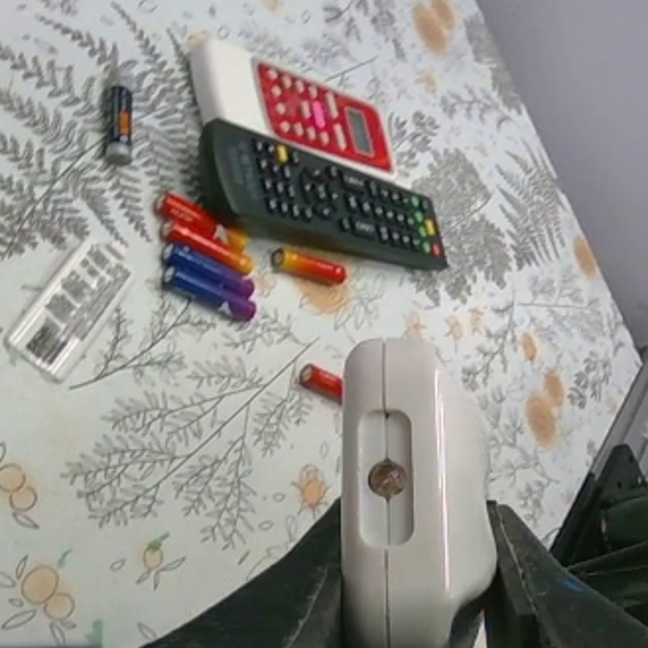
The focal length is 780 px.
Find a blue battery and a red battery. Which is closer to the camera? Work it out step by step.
Blue battery: at (178, 255), depth ≈ 32.1 cm
Red battery: at (286, 260), depth ≈ 37.4 cm
Compare the depths: 32.1 < 37.4
Closer: blue battery
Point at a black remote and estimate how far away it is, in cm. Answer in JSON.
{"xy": [264, 186], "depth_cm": 34.9}
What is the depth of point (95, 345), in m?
0.291
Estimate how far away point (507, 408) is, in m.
0.523
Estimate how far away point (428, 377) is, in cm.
10.7
